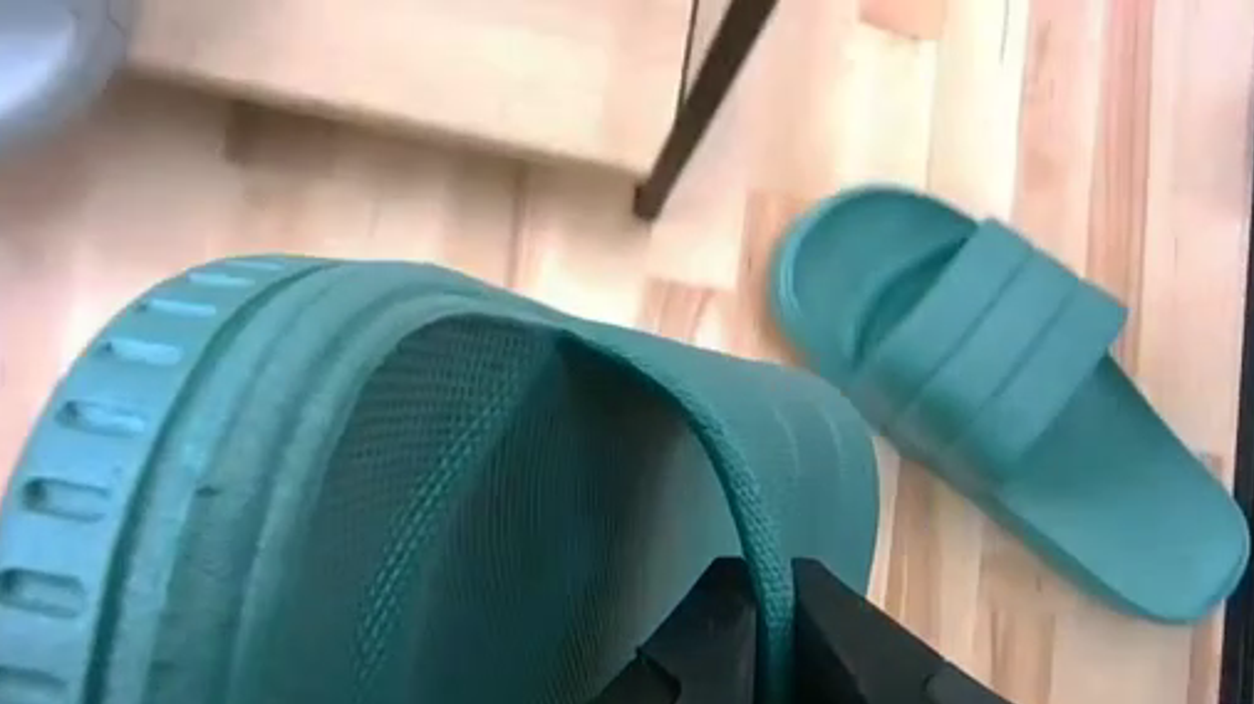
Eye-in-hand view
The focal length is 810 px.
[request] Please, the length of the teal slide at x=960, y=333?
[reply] 26.0 centimetres.
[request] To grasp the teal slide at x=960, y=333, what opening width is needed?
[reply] 10.2 centimetres.
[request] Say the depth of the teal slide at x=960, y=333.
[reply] 32.5 centimetres.
